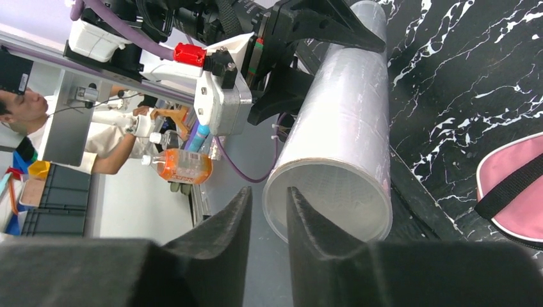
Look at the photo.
Query: Trimming the image from the bottom edge upward, which of the strap seen at <510, 188> or the tube seen at <142, 41> stays visible longer?
Result: the tube
Query: Using screen coordinates where y increases downward, is the dy needed to move a cursor from the strap seen at <510, 188> to the tube seen at <142, 41> negative or positive?
Result: negative
Query: Sliding the tube seen at <142, 41> straight sideways out of the frame, which way is the longer trip, right or left?
Result: right
Query: Moving straight from the camera at a steady speed, which of the tube seen at <142, 41> or the strap seen at <510, 188> would be reached later?
Result: the strap
Query: If a caption for this image read 'the tube seen at <142, 41> is on the left, the strap seen at <510, 188> is on the right', would the caption contain an error?
Result: no
Query: If you set aside whichever of the tube seen at <142, 41> and the strap seen at <510, 188> is farther from the camera, is the tube seen at <142, 41> what remains?
Result: yes
